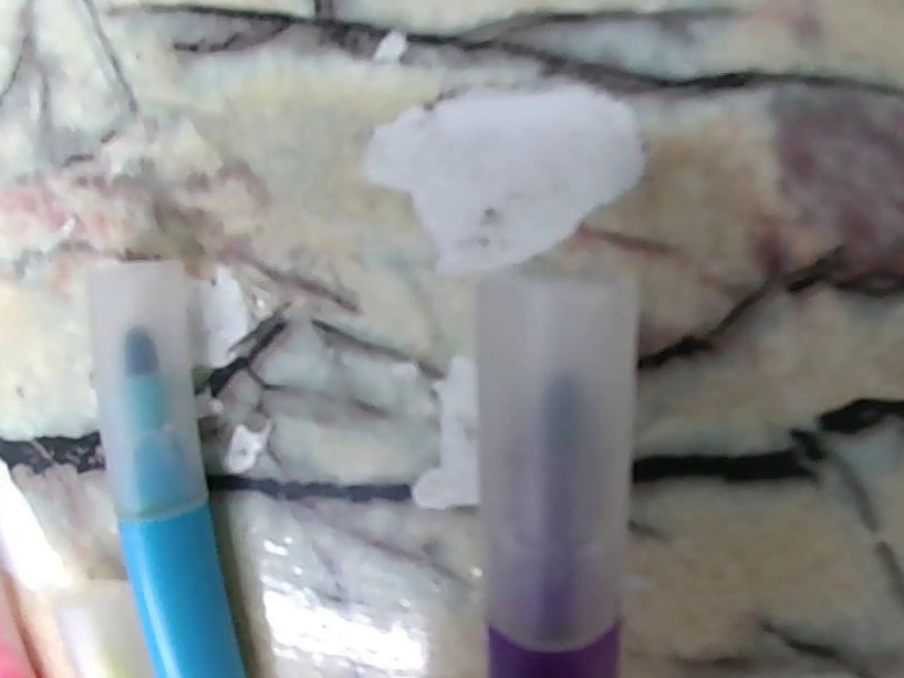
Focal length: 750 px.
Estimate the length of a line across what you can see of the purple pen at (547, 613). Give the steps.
True size ≈ 1.3 cm
Edge pixels: (488, 613), (617, 613)
Apparent size = 617 - 488 = 129 px
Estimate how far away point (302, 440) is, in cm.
10.2
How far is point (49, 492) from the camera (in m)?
0.106
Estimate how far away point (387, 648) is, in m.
0.106
